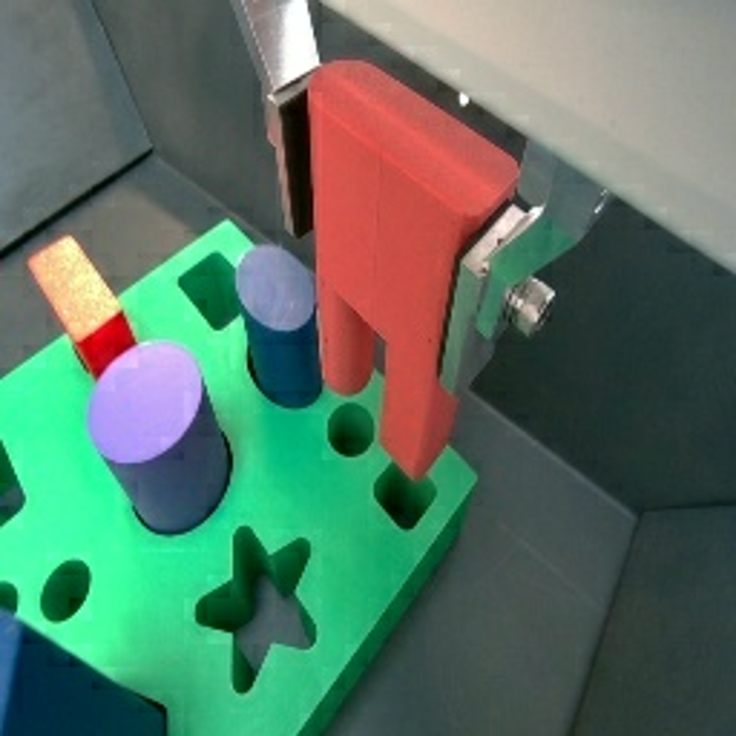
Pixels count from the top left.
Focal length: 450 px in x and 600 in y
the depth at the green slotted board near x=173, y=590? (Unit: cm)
20.7 cm, roughly.
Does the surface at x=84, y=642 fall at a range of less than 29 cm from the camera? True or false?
true
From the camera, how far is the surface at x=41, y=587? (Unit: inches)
8.1 in.
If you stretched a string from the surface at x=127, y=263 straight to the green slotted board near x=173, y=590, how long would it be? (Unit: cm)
25.6 cm or so.
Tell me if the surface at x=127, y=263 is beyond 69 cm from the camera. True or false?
false
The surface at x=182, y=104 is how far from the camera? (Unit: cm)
It's about 40.1 cm away.
